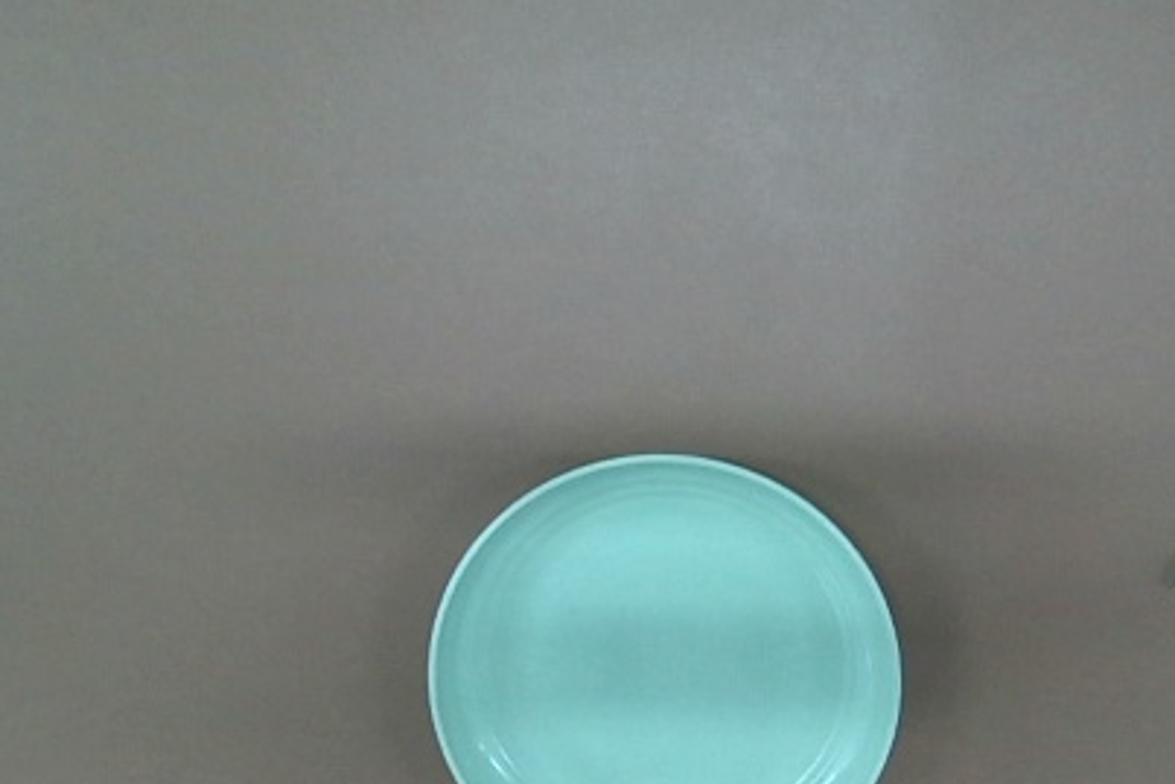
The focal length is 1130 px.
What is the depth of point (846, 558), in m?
0.465
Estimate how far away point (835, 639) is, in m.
0.488
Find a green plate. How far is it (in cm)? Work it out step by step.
Pixel: (669, 645)
Edge pixels: (430, 679), (899, 679)
Apparent size = 899 - 430 = 469 px
Real size: about 19.7 cm
Distance = focal length * real size / apparent size = 1130 * 19.7 / 469 = 47.5 cm
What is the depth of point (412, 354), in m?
0.474
